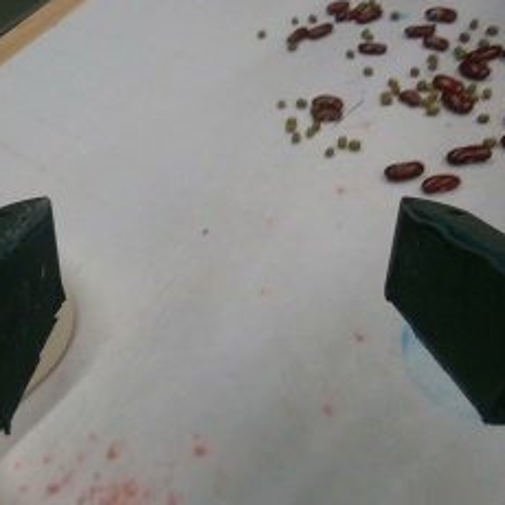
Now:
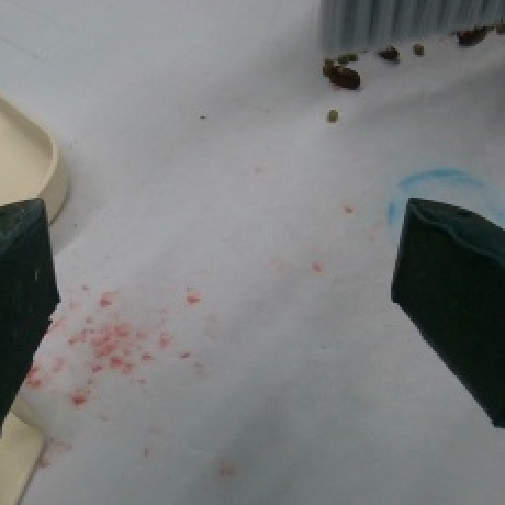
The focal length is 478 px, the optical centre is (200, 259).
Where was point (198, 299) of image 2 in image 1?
[206, 450]
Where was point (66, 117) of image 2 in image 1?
[72, 237]
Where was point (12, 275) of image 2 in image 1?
on the gripper
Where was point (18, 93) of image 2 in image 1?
hidden
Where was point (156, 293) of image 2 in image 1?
[163, 442]
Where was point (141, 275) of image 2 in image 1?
[148, 421]
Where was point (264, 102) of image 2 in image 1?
[266, 209]
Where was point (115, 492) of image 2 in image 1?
out of view
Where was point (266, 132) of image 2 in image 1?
[270, 246]
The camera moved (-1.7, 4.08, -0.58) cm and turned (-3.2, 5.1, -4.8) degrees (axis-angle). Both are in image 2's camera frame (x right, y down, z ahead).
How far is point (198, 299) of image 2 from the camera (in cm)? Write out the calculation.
Same point in image 1: (206, 450)
Lens distortion: small
Corrected for the turn = (206, 450) rotated by (3.2, -5.1, 4.8) degrees = (149, 419)
Parallax in y = 419 - 299 = 120 px
Pixels from centre = 419 - 259 = 160 px
Depth = (focal length · move down - pixels from centre · move ahead) / parallax = (478 · 4.08 - 160 · (-0.58)) / 120 = (1950.24 - (-92.8)) / 120 = 2043.04 / 120 = 17.0 cm
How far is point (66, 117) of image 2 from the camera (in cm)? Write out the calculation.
Same point in image 1: (72, 237)
Lens distortion: small
Corrected for the turn = (72, 237) rotated by (3.2, -5.1, 4.8) degrees = (28, 196)
Parallax in y = 196 - 117 = 79 px
Pixels from centre = 196 - 259 = -63 px
Depth = (focal length · move down - pixels from centre · move ahead) / parallax = (478 · 4.08 - (-63) · (-0.58)) / 79 = (1950.24 - 36.54) / 79 = 1913.7 / 79 = 24.2 cm
